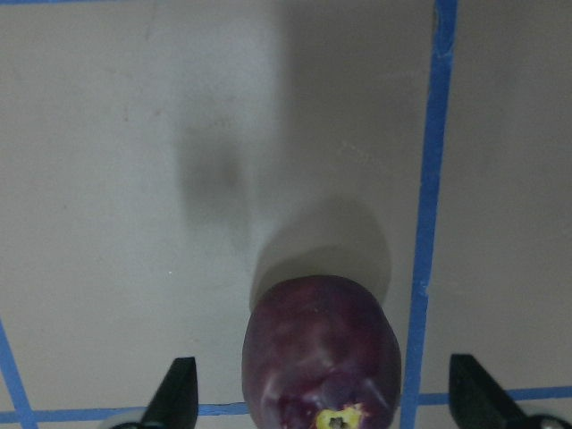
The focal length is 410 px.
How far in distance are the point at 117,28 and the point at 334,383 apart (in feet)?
0.55

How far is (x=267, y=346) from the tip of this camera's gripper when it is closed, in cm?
2.3

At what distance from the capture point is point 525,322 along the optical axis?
0.23m

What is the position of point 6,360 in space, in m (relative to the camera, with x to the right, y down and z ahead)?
(-0.157, 0.081, 0.230)

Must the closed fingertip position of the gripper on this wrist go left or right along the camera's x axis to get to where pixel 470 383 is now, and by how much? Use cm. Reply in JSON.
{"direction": "right", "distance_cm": 4.4}

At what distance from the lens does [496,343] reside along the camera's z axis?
0.24 metres

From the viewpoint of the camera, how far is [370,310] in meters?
0.18

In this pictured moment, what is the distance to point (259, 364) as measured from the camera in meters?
0.17

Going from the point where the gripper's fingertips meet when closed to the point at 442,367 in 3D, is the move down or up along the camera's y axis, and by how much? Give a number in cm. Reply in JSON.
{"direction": "down", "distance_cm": 3.1}

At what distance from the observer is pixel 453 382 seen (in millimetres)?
141

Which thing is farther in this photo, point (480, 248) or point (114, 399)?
point (114, 399)

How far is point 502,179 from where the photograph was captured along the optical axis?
201 mm

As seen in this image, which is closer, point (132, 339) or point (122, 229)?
point (122, 229)

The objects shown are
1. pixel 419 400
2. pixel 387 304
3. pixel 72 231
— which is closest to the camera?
pixel 72 231

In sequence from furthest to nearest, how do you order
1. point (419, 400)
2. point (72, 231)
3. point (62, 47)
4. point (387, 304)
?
1. point (419, 400)
2. point (387, 304)
3. point (72, 231)
4. point (62, 47)

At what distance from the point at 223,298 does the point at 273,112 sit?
101mm

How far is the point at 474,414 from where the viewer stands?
0.12m

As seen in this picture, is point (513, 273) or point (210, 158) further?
point (513, 273)

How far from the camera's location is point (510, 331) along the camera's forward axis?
234 millimetres

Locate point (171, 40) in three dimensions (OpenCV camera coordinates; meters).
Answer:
(-0.049, -0.074, 0.174)

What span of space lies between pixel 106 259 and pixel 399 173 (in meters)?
0.15

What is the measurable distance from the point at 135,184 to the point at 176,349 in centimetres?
9.7

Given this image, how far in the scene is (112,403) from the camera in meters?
0.24

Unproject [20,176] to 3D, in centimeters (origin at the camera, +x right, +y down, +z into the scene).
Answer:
(-12.5, -1.8, 19.2)

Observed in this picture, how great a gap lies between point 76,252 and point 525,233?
228 millimetres

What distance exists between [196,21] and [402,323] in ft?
0.60

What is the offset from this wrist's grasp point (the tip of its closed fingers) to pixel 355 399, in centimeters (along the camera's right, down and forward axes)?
(1.3, 1.2, -0.4)
